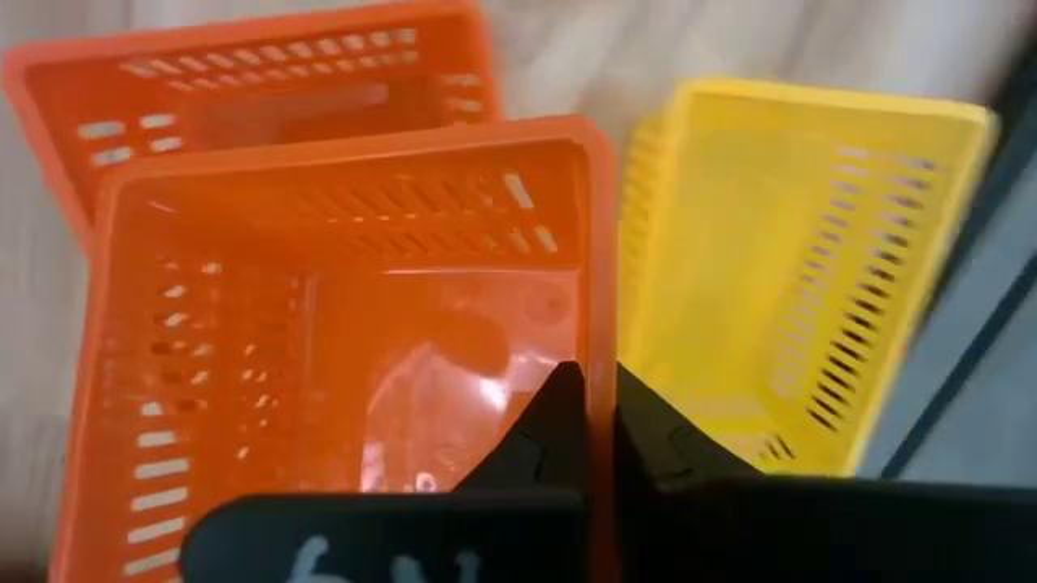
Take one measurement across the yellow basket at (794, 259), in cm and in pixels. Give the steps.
Physical span: about 12.3 cm
Opposite edges: (625, 188), (922, 309)
Apparent span = sqrt((922 - 625)^2 + (309 - 188)^2) = 321 px
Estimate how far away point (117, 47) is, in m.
0.128
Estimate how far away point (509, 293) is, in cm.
16.1
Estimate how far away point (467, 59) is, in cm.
15.9
